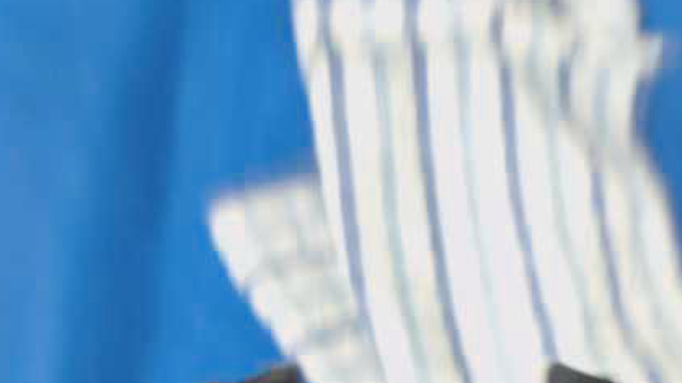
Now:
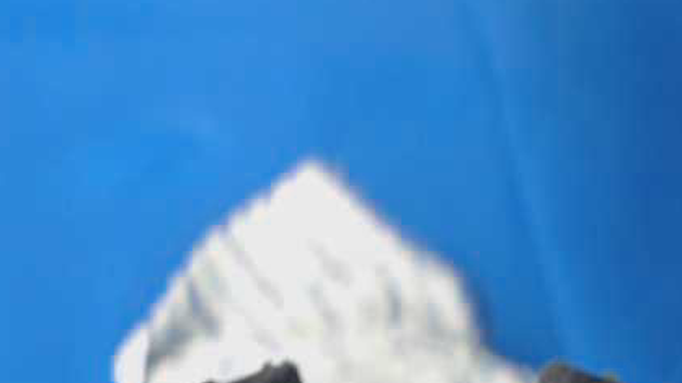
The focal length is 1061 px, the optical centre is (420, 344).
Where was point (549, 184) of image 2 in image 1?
out of view
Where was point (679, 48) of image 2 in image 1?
out of view
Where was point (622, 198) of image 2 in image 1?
out of view
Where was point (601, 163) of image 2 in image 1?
out of view
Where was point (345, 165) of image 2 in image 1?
out of view
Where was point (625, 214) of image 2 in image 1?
out of view
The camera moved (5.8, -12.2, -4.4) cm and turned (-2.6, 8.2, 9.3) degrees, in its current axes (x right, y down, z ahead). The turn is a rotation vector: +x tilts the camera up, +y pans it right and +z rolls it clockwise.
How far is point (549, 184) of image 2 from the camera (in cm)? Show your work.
Match in image 1: out of view, so can't triangulate
Depth ≈ 44.5 cm
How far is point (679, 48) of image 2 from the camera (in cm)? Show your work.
Match in image 1: out of view, so can't triangulate
Depth ≈ 48.1 cm
